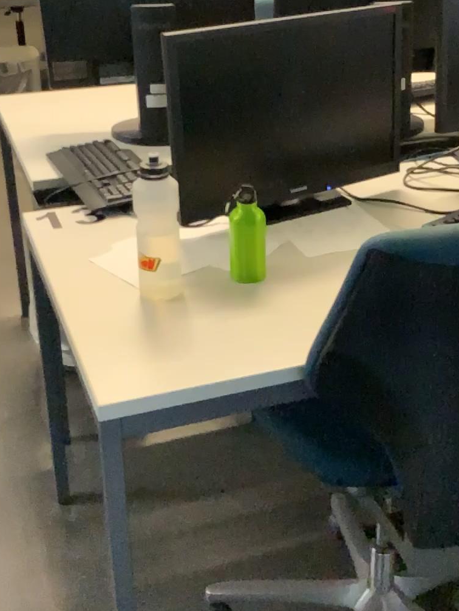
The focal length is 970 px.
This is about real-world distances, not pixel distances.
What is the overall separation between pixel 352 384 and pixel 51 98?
1.69 m

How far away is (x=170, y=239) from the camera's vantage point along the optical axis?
5.79 ft

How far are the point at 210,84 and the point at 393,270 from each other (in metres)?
0.73

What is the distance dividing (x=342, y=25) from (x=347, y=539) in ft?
3.44

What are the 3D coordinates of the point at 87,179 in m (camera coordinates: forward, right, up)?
(2.17, -0.32, 0.28)

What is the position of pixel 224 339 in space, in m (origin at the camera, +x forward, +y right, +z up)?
(1.56, -0.01, -0.05)

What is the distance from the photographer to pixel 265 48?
6.16 feet

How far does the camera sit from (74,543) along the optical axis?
2229 mm

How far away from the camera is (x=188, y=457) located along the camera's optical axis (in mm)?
2479

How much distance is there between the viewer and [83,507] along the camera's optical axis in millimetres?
2346

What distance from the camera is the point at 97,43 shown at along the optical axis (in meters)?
2.45

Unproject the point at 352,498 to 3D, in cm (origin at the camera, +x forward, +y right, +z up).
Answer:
(208, 26, -41)

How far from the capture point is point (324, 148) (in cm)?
203

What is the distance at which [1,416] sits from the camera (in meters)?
2.69

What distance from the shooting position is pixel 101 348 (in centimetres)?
153
